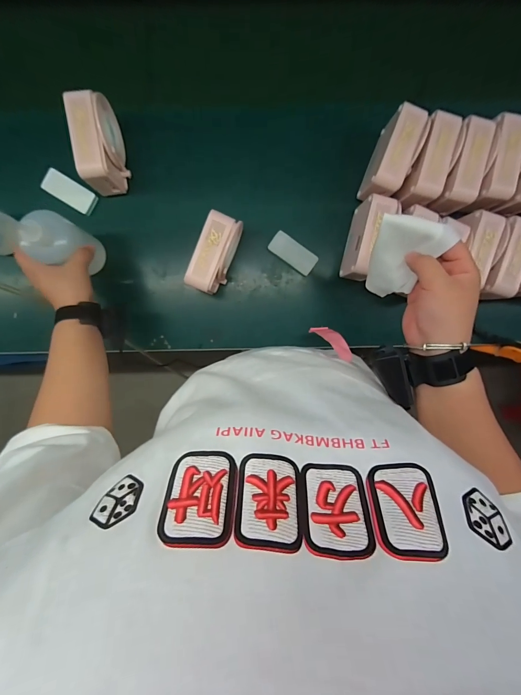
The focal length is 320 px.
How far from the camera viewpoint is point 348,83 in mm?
597

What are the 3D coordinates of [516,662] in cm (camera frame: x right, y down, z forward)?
(11.9, 14.7, 14.8)

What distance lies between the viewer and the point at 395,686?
13.6 cm

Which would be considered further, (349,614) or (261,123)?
(261,123)

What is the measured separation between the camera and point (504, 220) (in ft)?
1.65

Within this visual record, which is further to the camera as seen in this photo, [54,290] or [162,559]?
[54,290]

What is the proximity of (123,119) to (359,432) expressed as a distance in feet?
2.23

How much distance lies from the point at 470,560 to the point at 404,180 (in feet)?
1.74

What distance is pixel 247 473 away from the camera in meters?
0.20

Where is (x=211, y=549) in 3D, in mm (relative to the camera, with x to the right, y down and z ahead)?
(-26, 108, 169)

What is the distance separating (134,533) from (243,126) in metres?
0.73

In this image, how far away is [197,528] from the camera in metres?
0.18

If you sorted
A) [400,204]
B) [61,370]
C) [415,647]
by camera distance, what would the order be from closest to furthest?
1. [415,647]
2. [61,370]
3. [400,204]

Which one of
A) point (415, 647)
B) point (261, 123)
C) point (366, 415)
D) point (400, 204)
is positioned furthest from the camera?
point (261, 123)

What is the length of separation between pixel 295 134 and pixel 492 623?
762mm

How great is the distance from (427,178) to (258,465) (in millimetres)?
520

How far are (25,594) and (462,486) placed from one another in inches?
10.04

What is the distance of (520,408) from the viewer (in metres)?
1.31

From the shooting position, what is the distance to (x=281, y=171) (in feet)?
2.23

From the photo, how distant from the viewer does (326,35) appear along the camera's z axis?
57.9cm

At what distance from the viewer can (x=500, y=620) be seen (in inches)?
6.27

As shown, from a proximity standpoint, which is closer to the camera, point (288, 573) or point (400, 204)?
point (288, 573)

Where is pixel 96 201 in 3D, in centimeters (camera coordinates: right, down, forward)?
(-30.2, -26.8, 58.2)
